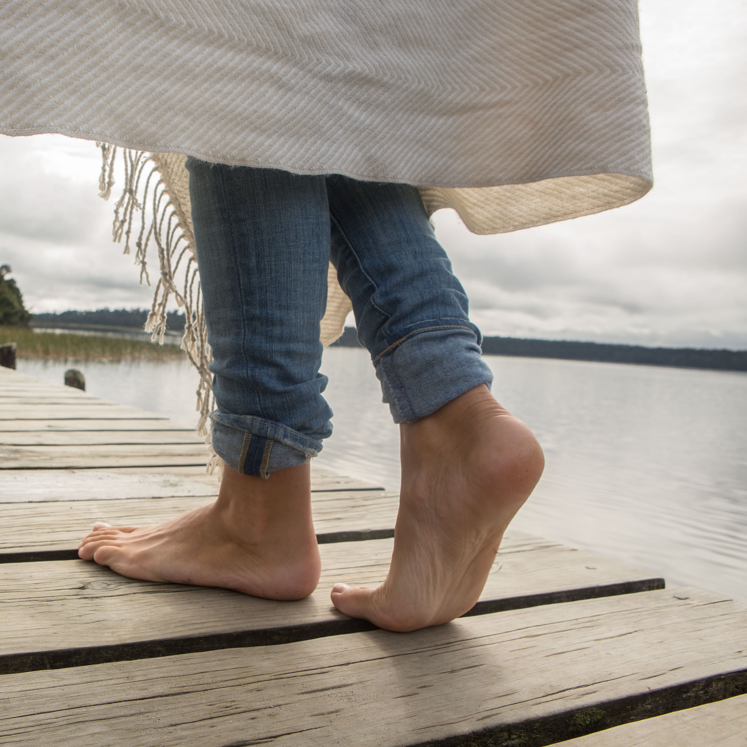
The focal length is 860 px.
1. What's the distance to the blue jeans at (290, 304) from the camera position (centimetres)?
approximately 81.9 centimetres
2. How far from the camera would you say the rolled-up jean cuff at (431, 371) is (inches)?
approximately 33.2 inches
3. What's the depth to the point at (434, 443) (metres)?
approximately 0.856 metres
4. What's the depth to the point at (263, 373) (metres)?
approximately 0.829 metres
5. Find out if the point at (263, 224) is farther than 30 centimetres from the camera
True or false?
true
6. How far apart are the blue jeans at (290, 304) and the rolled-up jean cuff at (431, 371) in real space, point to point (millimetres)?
approximately 152 millimetres
